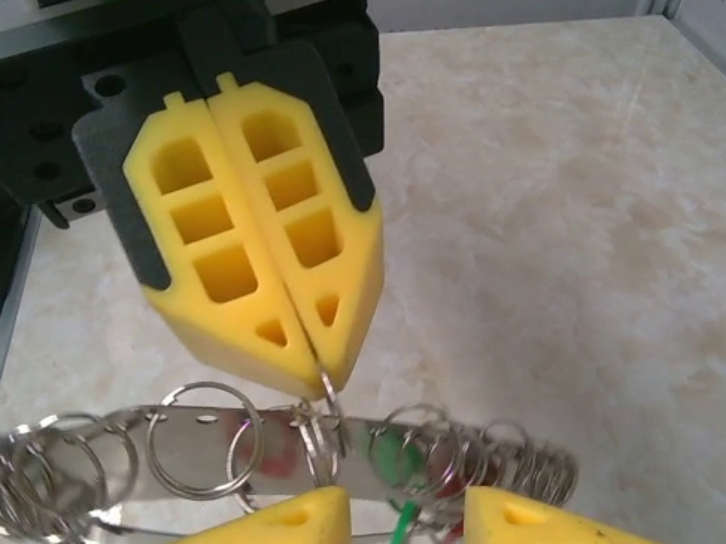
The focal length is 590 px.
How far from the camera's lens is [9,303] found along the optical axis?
44.0 centimetres

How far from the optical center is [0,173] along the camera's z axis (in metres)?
0.142

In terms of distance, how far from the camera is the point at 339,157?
0.406ft

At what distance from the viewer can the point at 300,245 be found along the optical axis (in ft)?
0.408

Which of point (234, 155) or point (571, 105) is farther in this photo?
point (571, 105)

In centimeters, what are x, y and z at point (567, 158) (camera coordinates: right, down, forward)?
(19.3, -10.7, 54.4)

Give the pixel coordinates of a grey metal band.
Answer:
[204, 446]

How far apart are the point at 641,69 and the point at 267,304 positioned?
2.218ft

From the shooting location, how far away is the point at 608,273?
1.469 ft

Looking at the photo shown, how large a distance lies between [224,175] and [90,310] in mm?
358

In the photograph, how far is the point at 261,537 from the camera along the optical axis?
0.239 ft

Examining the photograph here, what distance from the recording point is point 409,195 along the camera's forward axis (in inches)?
20.12

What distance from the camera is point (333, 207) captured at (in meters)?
0.121

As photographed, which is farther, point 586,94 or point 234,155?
point 586,94

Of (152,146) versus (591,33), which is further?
(591,33)

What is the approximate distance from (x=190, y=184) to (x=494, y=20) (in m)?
0.755

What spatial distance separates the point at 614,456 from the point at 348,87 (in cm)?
29.1

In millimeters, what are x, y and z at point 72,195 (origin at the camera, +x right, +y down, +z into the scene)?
(-79, -21, 167)
